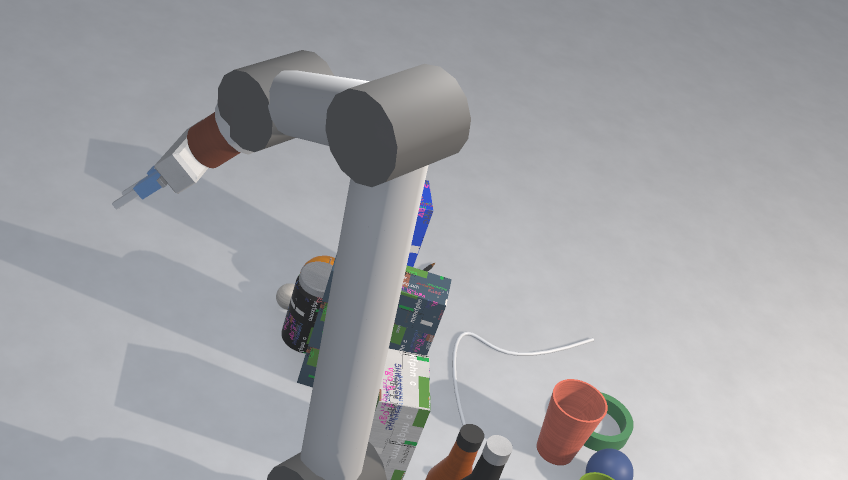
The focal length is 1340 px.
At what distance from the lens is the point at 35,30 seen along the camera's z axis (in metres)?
2.359

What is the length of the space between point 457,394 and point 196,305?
1.319 ft

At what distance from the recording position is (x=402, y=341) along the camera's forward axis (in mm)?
1811

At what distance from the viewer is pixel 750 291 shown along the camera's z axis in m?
2.350

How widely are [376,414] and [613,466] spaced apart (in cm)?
36.9

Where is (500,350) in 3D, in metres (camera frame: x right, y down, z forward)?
(0.117, 0.169, 2.049)

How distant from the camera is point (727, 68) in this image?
9.719ft

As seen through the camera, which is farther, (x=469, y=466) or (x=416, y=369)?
(x=416, y=369)

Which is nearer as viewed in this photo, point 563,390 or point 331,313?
point 331,313

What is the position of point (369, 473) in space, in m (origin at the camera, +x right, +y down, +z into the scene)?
(-0.065, 0.279, 1.600)

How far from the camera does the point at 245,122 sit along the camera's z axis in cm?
156.7

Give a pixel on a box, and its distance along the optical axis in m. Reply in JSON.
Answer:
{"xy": [401, 410], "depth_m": 1.682}

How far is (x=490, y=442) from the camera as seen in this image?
4.856 ft

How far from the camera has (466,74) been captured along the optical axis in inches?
104.04

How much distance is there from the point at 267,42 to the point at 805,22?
1430 mm

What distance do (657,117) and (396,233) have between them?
1462mm

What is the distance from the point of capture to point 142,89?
231.3 centimetres

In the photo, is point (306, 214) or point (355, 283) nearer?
point (355, 283)
